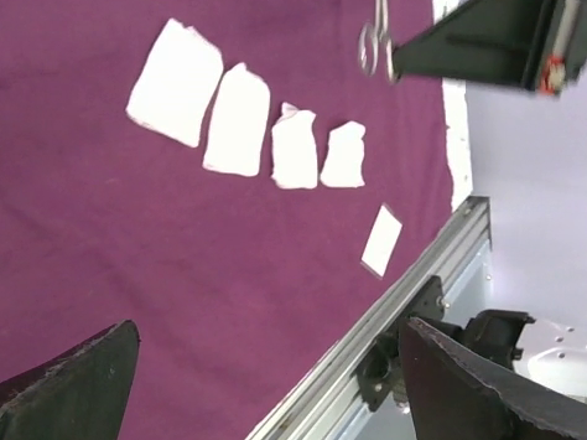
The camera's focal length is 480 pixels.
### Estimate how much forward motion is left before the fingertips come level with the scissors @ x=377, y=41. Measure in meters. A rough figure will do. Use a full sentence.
For the fingertips to be even with the scissors @ x=377, y=41, the arm must advance 0.19 meters.

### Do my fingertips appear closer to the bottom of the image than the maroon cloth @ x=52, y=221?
Yes.

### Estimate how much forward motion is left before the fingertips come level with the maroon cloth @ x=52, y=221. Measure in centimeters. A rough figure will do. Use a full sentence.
Along where the gripper points, the separation between its tips and the maroon cloth @ x=52, y=221 is 10 centimeters.

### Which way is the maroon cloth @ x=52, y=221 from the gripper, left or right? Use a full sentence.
In the photo, the maroon cloth @ x=52, y=221 is found to the left of the gripper.

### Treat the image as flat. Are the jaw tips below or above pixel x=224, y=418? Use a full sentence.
The jaw tips appear above pixel x=224, y=418 in the image.

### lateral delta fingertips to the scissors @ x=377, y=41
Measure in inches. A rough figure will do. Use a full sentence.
Compared with the fingertips, the scissors @ x=377, y=41 sits off to the side by 2 inches to the right.

